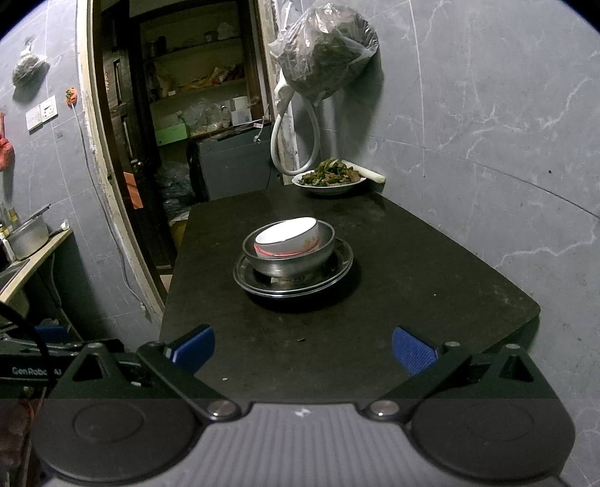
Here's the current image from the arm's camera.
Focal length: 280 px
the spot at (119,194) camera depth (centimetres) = 92.7
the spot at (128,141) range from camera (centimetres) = 141.9
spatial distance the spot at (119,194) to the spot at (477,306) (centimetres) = 119.3
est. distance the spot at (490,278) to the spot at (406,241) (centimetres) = 16.0
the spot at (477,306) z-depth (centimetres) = 29.7
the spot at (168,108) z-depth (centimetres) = 180.7
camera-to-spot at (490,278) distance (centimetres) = 33.9
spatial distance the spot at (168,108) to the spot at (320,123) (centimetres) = 159.0
